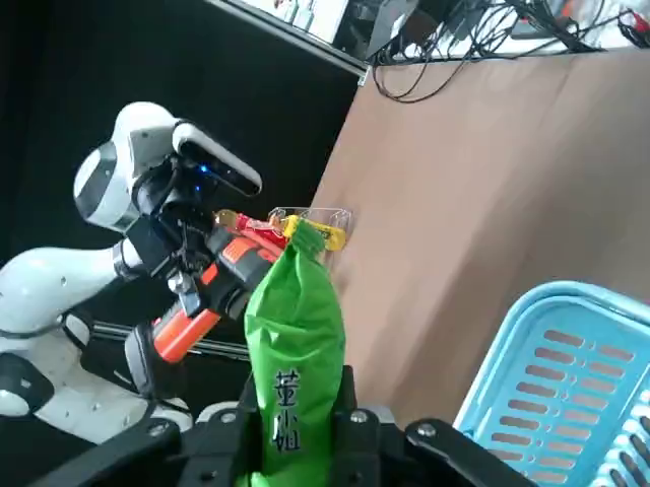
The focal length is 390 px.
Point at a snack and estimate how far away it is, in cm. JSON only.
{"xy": [293, 335], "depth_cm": 11.9}
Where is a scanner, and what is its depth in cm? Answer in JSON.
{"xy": [208, 294], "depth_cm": 37.5}
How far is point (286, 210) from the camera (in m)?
1.236
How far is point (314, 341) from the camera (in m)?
0.121
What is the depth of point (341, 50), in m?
1.270
